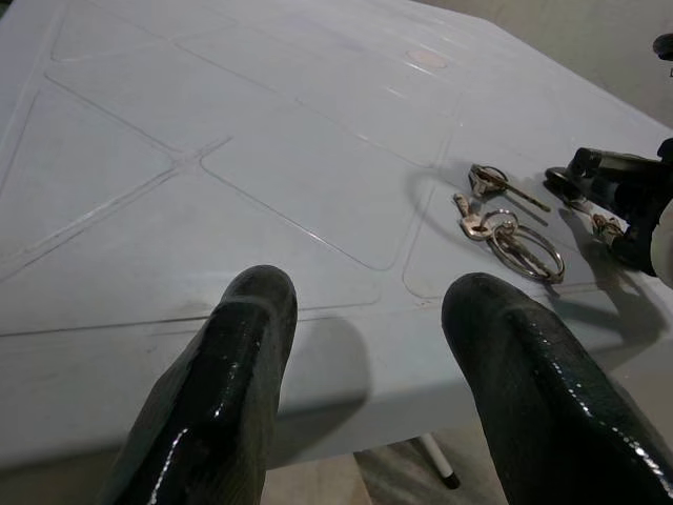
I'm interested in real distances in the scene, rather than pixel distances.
**Tell me the distance between pixel (37,465) and pixel (644,358). Round it.**
24 cm

**For this photo, is pixel (644,358) or pixel (559,123) closer to the camera?**
pixel (644,358)

**From the camera, how far is pixel (289,196)? Round it.**
19 cm

**distance from camera to pixel (37,465)? Round it.**
9 cm

**What's the depth to pixel (374,200)? Round it.**
21 cm

